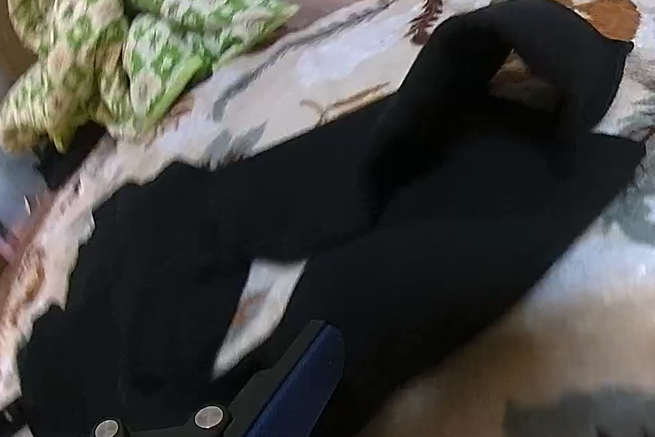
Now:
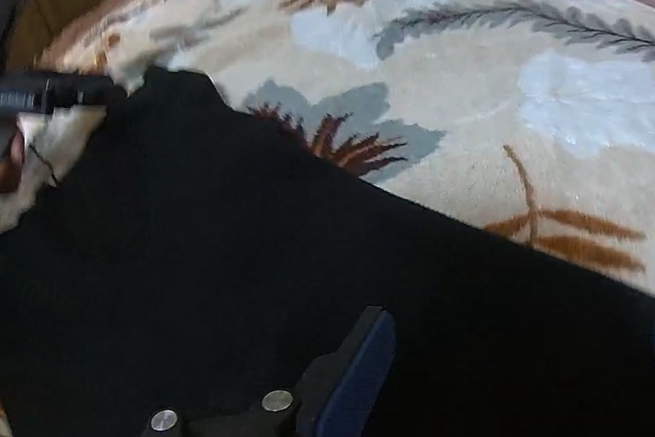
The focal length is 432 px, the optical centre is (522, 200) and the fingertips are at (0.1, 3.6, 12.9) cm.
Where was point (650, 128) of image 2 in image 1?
[378, 43]
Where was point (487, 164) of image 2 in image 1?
[293, 115]
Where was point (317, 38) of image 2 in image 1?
[177, 141]
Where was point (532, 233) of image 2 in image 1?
[326, 120]
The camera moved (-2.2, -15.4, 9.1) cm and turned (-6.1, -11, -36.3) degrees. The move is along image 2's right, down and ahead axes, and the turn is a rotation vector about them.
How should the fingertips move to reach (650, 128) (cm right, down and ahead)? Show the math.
In image 1: (378, 43)
Lens distortion: too large to triangulate
Depth ≈ 23.6 cm
Right of the camera ≈ 7.3 cm
Down from the camera ≈ -4.1 cm
Offset = (right, down, depth) - fingertips = (7.3, -4.1, 23.6) - (0.1, 3.6, 12.9) = (7.2, -7.7, 10.7) cm
Would closing now pinch that exact spot? no
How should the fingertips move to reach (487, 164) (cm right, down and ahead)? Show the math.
In image 1: (293, 115)
Lens distortion: too large to triangulate
Depth ≈ 21.6 cm
Right of the camera = (x - centre x) × depth / focal length = (487 - 522) × 21.6 / 432 = -1.8 cm
Down from the camera = (y - centre y) × depth / focal length = (164 - 200) × 21.6 / 432 = -1.8 cm
Offset = (right, down, depth) - fingertips = (-1.8, -1.8, 21.6) - (0.1, 3.6, 12.9) = (-1.9, -5.4, 8.7) cm
Would closing now pinch that exact spot? no
